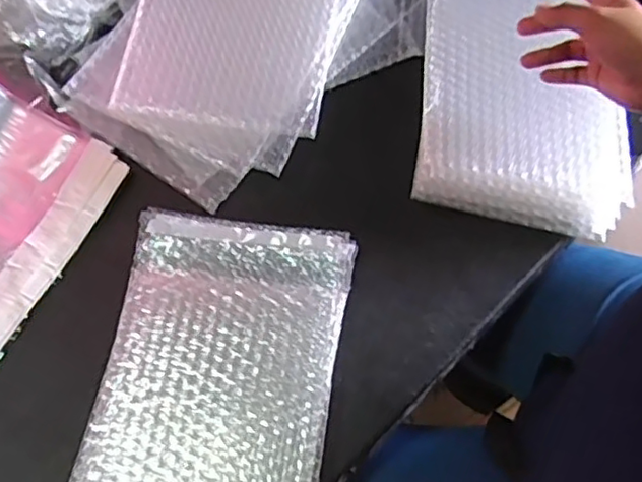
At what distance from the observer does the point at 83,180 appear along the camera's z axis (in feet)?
2.083

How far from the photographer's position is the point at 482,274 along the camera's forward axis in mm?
578

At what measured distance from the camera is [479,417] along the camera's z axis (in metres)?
1.080

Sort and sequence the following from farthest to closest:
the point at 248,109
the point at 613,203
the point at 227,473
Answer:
1. the point at 248,109
2. the point at 613,203
3. the point at 227,473

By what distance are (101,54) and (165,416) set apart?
0.351 metres

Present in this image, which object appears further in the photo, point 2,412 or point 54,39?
point 54,39

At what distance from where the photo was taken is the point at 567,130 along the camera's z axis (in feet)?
1.922

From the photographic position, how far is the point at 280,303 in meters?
0.556

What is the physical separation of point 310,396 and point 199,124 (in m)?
0.268

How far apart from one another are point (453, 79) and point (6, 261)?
439 millimetres

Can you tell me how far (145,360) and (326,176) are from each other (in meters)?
0.232

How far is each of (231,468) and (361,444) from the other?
106mm

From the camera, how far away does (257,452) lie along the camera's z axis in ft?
1.644

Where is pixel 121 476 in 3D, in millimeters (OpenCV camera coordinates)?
(-154, 186, 498)

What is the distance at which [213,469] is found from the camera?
49.8 cm

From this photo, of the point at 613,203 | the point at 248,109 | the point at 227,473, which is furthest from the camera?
the point at 248,109

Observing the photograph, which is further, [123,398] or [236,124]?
[236,124]

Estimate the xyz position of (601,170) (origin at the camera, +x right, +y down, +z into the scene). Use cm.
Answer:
(25.5, -6.2, 56.7)

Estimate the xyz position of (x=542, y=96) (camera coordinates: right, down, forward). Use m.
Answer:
(0.211, -0.134, 0.607)

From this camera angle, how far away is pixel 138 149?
641 millimetres

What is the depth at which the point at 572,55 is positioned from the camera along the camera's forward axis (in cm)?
55.3

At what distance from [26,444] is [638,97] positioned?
54.9 centimetres

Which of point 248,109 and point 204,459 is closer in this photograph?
point 204,459
